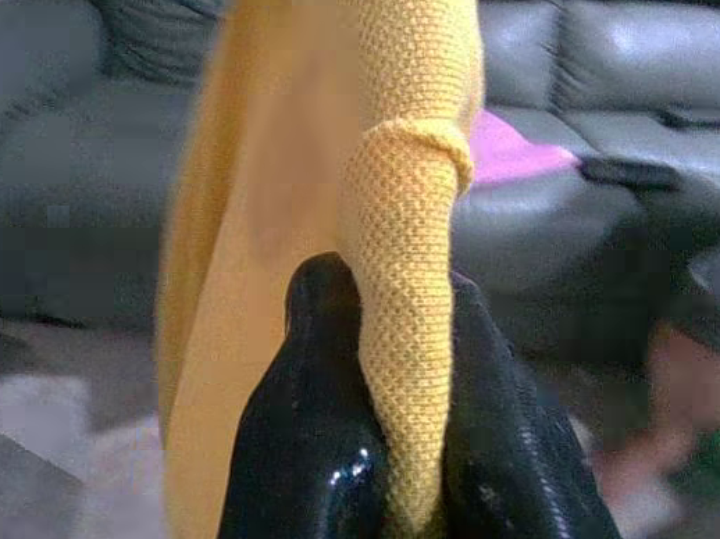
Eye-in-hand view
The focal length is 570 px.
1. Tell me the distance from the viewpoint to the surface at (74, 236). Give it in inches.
Around 33.6 inches.
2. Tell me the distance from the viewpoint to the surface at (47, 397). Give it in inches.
Around 37.3 inches.
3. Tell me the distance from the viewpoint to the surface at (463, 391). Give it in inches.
Around 2.4 inches.
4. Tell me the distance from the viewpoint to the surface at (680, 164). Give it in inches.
Around 41.6 inches.
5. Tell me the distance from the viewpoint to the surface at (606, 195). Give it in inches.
Around 36.7 inches.
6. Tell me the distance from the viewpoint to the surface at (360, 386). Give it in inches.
Around 2.4 inches.
